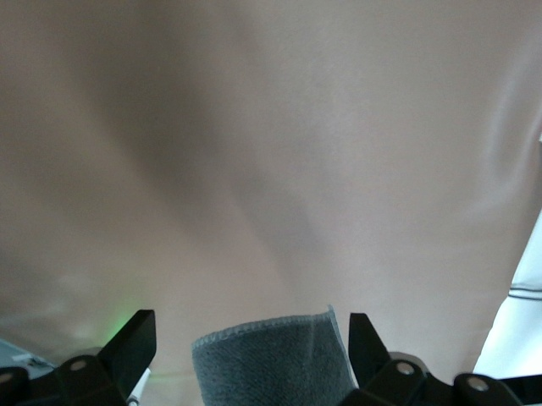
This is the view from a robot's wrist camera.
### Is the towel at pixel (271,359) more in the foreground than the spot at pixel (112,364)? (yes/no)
no

